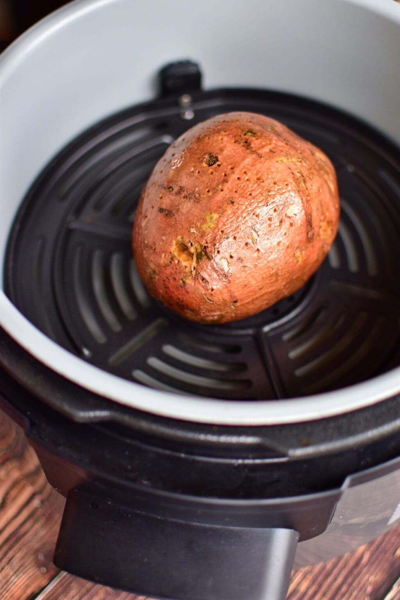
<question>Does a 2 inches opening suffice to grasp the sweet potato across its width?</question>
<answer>Nope.</answer>
